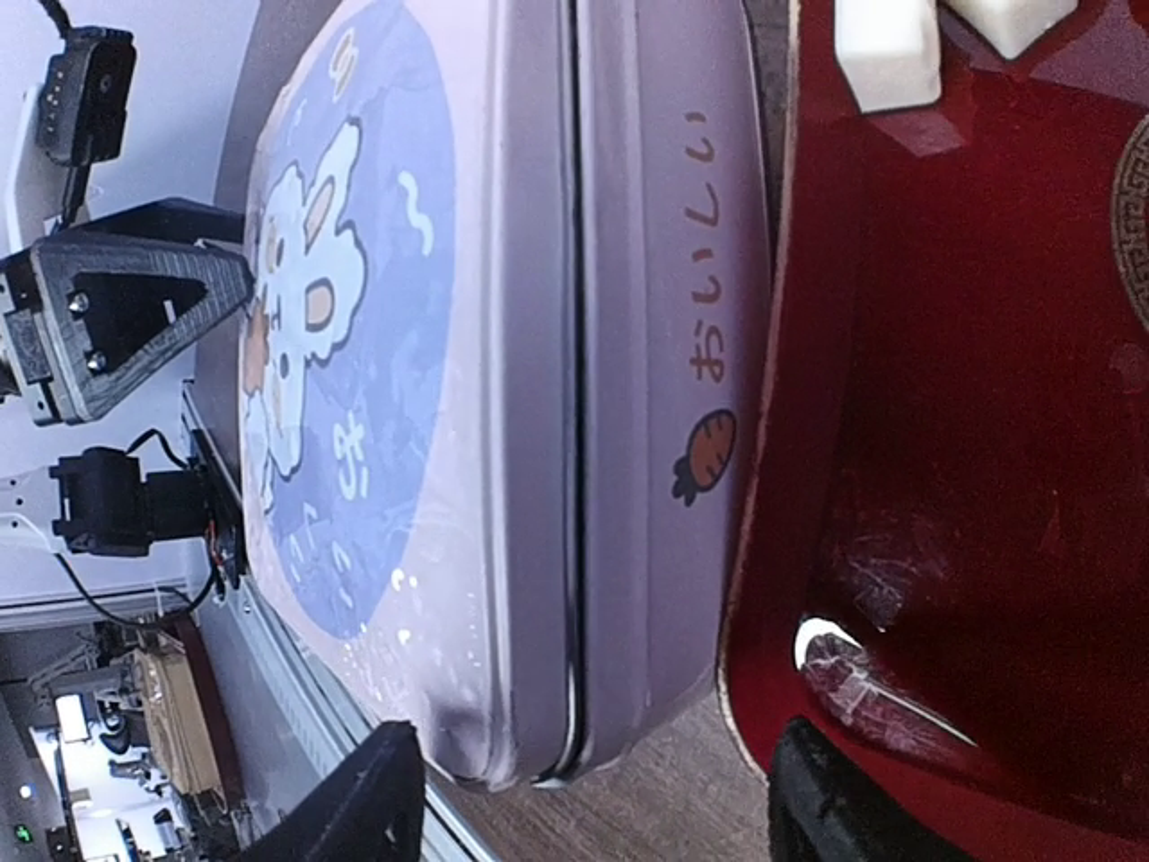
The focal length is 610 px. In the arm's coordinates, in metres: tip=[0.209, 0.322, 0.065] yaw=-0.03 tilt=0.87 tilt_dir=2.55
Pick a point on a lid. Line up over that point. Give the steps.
Lid: at (401, 378)
Going straight down, the gripper lands at: (593, 753)
Error right in the image ≈ -0.025 m
Error up in the image ≈ 0.063 m
Image right, in the arm's axes = (cos(yaw), sin(yaw)) = (cos(-0.03), sin(-0.03)) = (1.000, -0.030)
Image up, in the arm's axes = (-sin(yaw), cos(yaw)) = (0.030, 1.000)
Move = error right · image right + error up · image up = -0.025 · (1.000, -0.030) + 0.063 · (0.030, 1.000) = (-0.023, 0.064) m
Goal = tip + move = (0.209, 0.322) + (-0.023, 0.064) = (0.186, 0.386) m
Distance to move = √((-0.023)² + 0.064²) = 0.068 m
Lined up before moving (within 0.02 m)? 0.068 ≥ 0.02, so no
